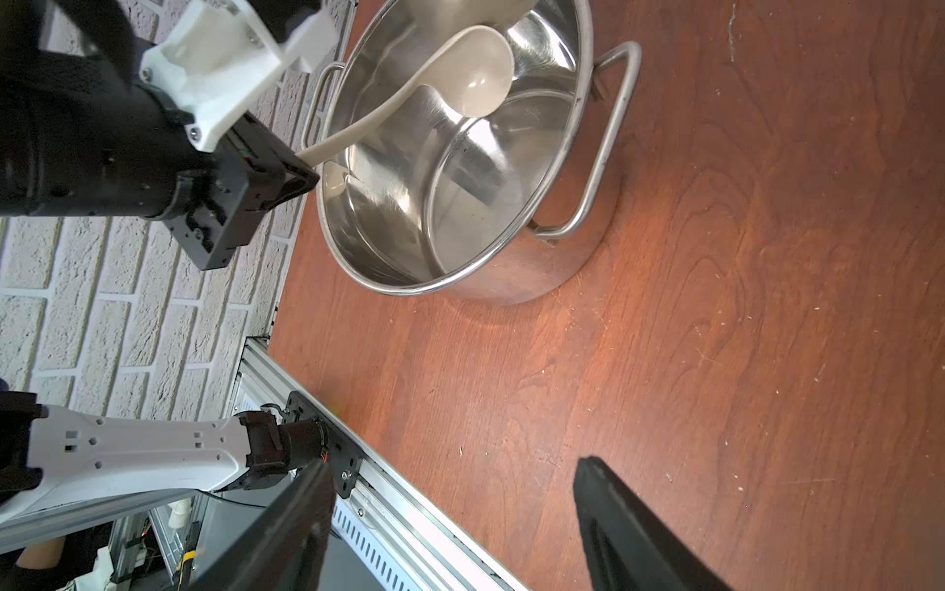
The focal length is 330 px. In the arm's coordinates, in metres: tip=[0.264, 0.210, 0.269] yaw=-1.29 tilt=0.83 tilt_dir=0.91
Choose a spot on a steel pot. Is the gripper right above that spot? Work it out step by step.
Steel pot: at (470, 206)
Where the gripper would land: (610, 392)
Error right in the image: about -0.147 m
Error up in the image: about 0.204 m
Image right, in the arm's axes = (cos(yaw), sin(yaw)) = (cos(-1.29), sin(-1.29)) = (0.277, -0.961)
Image up, in the arm's axes = (-sin(yaw), cos(yaw)) = (0.961, 0.277)
Move = error right * image right + error up * image up = -0.147 * (0.277, -0.961) + 0.204 * (0.961, 0.277) = (0.155, 0.198) m
Target = tip + move = (0.264, 0.210) + (0.155, 0.198) = (0.419, 0.408) m
Length of the move = sqrt(0.155^2 + 0.198^2) = 0.251 m
Lined up (within 0.02 m)? 0.251 >= 0.02, so no
